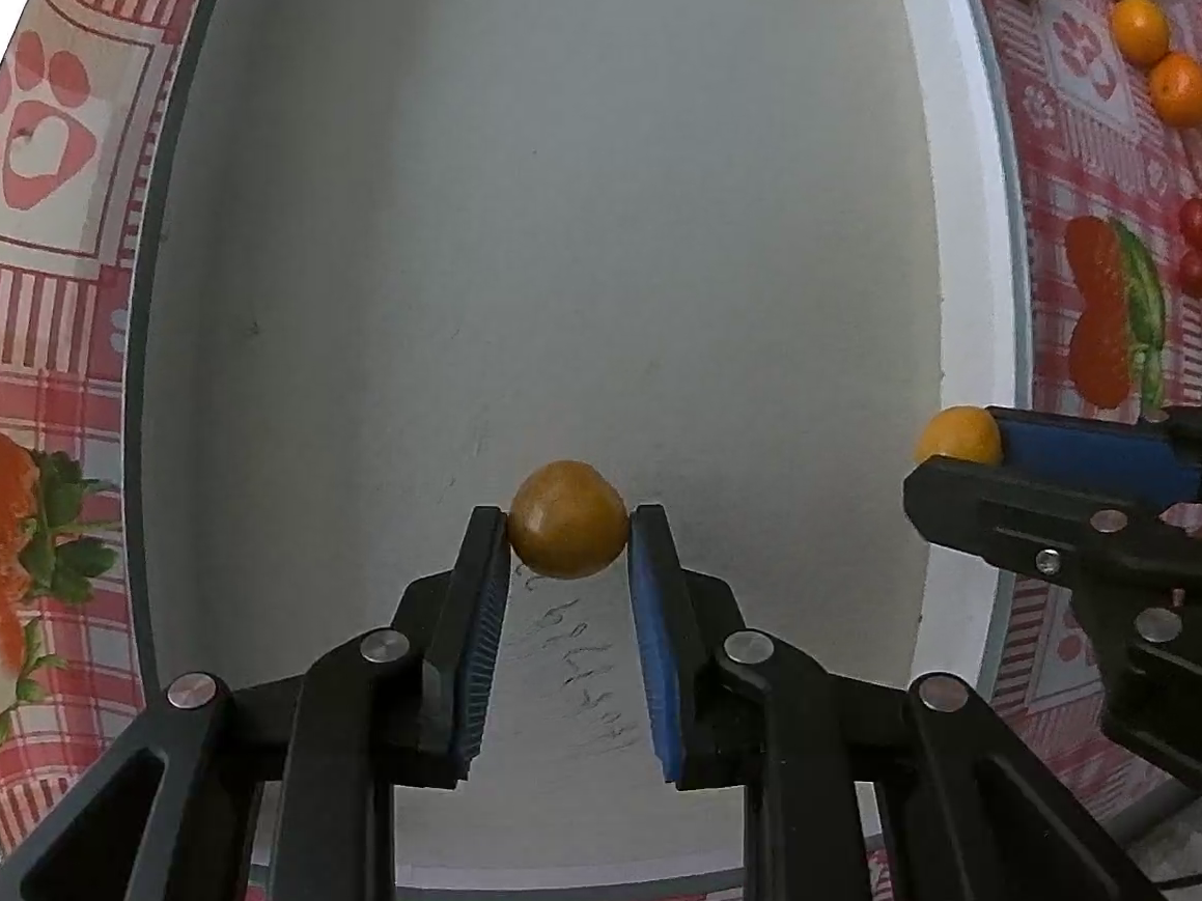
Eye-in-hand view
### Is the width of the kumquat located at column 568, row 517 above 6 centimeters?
Nope.

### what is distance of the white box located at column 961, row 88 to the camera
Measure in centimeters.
Approx. 16.1 centimeters.

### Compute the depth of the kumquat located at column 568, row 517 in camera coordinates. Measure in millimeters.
Approx. 124 millimeters.

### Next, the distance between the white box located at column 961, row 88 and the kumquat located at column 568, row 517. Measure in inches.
Approx. 6.8 inches.

